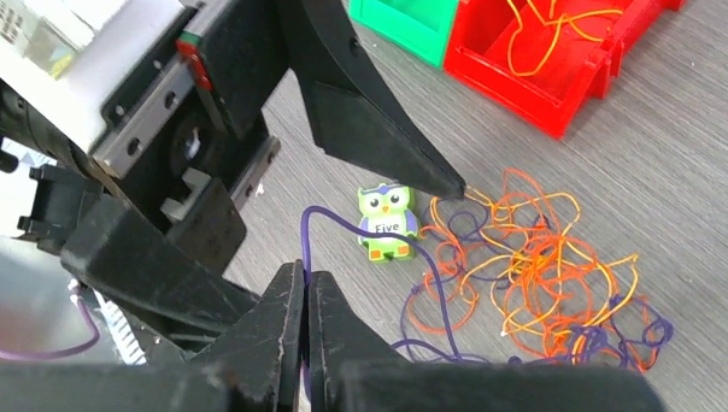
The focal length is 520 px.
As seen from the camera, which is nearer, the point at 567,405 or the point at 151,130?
the point at 567,405

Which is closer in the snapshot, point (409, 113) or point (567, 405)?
point (567, 405)

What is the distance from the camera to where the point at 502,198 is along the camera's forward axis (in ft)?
1.478

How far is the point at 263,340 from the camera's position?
0.287 feet

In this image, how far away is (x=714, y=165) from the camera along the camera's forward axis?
402mm

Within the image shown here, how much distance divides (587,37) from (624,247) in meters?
0.180

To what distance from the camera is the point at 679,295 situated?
38.7 centimetres

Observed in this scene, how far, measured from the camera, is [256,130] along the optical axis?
23.2 centimetres

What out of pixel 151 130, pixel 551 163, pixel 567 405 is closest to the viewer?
pixel 567 405

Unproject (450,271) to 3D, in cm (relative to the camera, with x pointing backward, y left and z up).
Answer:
(-44.8, -7.1, -5.6)

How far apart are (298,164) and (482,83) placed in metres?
0.196

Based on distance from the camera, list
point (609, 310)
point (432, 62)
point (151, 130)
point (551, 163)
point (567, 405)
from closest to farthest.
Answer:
point (567, 405), point (151, 130), point (609, 310), point (551, 163), point (432, 62)

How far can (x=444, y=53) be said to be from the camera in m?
0.460

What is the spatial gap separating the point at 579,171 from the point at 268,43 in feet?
1.050

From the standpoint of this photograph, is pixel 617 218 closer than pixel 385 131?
No

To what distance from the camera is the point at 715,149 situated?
40.5 centimetres

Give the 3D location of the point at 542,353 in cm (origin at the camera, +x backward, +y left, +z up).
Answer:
(-40.7, -13.5, -11.3)

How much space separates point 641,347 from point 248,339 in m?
0.376

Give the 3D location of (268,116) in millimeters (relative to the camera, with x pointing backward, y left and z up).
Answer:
(-565, 106, 98)

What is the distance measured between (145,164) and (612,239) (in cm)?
35.7

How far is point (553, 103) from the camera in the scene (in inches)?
16.16

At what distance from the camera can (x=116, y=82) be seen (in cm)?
15.1

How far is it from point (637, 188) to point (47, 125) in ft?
1.308
